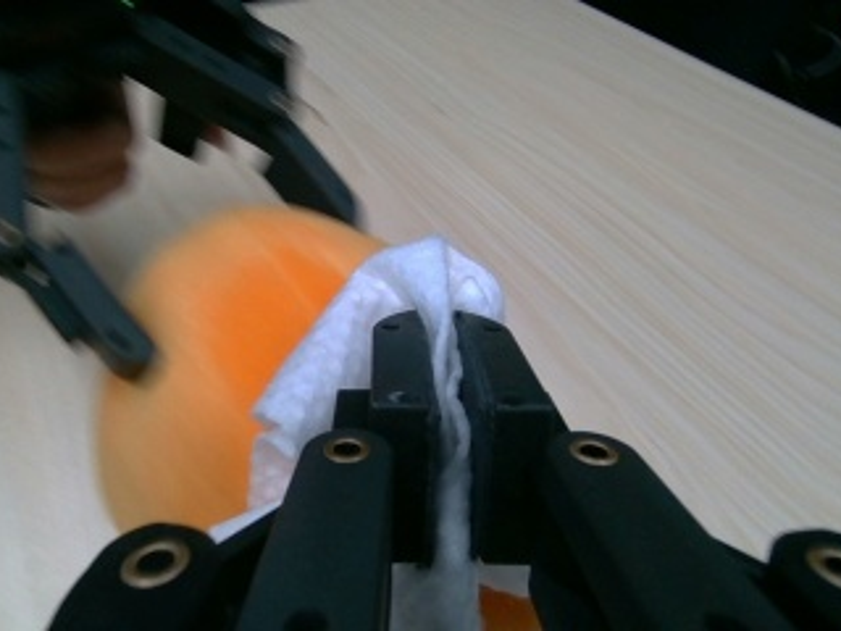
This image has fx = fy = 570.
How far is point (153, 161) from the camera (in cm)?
34.6
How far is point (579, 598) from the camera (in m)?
0.061
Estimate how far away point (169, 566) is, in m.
0.057
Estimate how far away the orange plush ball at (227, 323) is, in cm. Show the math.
True size ≈ 8.2 cm
Opposite edges: (121, 527), (288, 209)
Size in pixels = √((288 − 121)² + (527 − 209)²) = 359 px
Depth = focal length × true size / size in pixels = 570 × 8.2 / 359 = 13.0 cm
